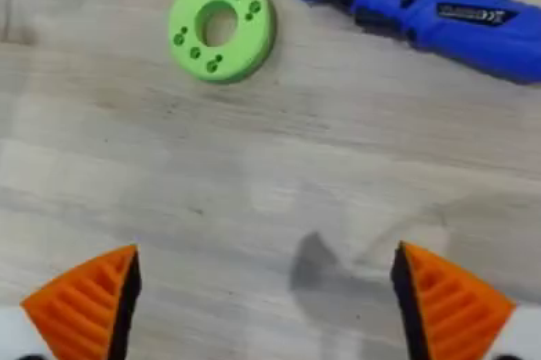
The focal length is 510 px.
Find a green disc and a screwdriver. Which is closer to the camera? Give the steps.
Green disc: pixel (225, 62), depth ~ 41.2 cm
Screwdriver: pixel (482, 28), depth ~ 33.8 cm
Compare the depths: 33.8 < 41.2
Closer: screwdriver
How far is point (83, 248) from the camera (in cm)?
47.7
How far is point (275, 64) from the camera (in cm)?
42.1
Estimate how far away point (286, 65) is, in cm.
41.9
